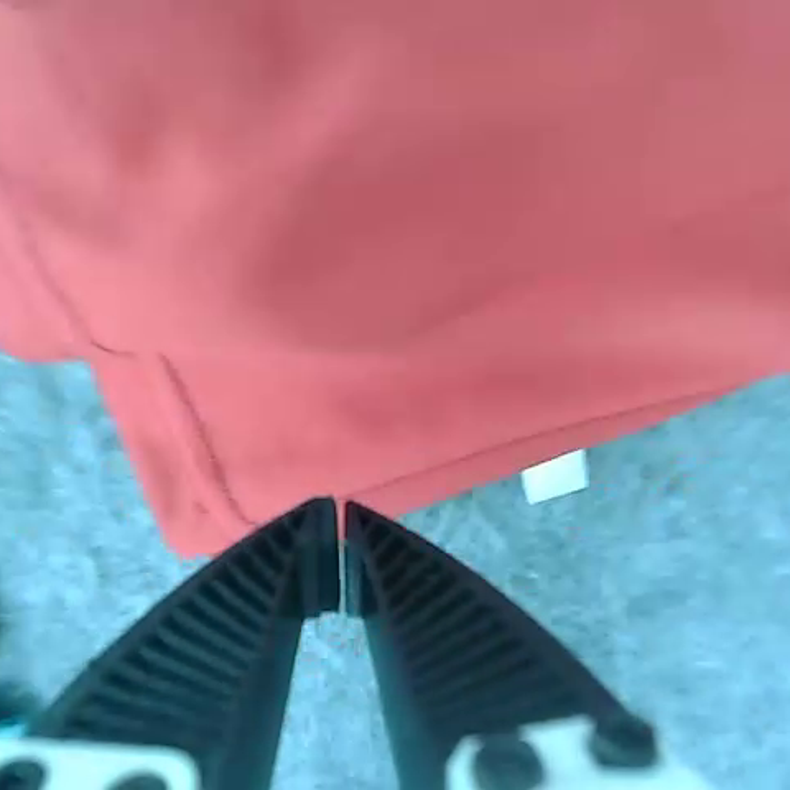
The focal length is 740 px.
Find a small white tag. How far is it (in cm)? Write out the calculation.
Location: (555, 478)
Endpoints: (524, 488), (588, 467)
Span in the image = √((588 - 524)² + (488 - 467)²) = 67 px
True span ≈ 1.6 cm
Distance from the camera = focal length × true span / span in the image = 740 × 1.6 / 67 = 17.7 cm
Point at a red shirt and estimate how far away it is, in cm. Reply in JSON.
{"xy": [397, 247], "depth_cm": 17.1}
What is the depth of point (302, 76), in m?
0.16
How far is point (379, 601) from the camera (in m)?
0.10
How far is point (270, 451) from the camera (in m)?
0.18
